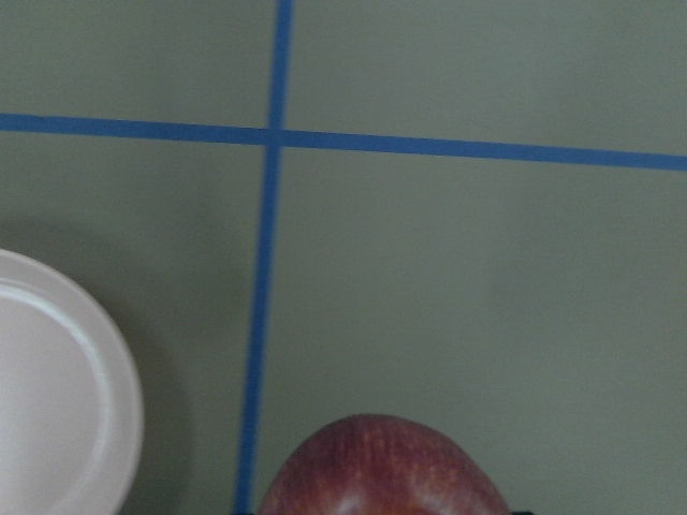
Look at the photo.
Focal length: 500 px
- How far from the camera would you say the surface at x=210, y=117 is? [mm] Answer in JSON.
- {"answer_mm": 297}
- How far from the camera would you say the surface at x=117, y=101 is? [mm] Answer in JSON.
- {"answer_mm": 291}
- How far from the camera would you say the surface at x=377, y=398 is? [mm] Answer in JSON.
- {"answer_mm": 313}
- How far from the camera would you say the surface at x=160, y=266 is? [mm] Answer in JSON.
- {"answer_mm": 294}
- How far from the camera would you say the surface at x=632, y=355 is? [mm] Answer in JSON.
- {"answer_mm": 332}
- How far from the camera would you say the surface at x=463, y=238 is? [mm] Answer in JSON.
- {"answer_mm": 317}
